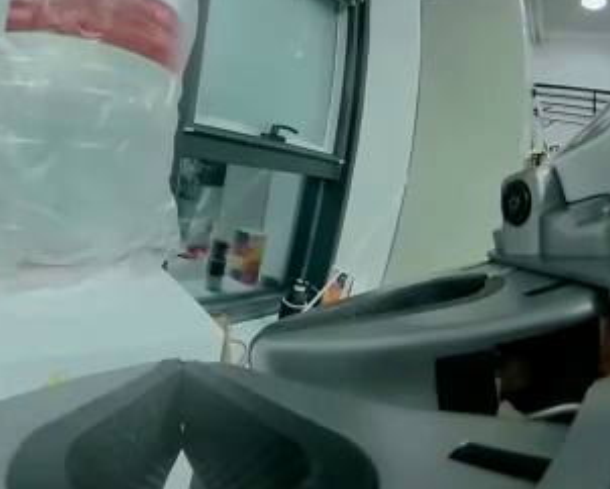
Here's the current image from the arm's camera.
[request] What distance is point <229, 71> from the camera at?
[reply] About 89.2 cm.
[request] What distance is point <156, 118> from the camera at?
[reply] About 22.4 cm.
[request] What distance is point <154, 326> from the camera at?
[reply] About 24.9 cm.
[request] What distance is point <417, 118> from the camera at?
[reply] About 128.8 cm.
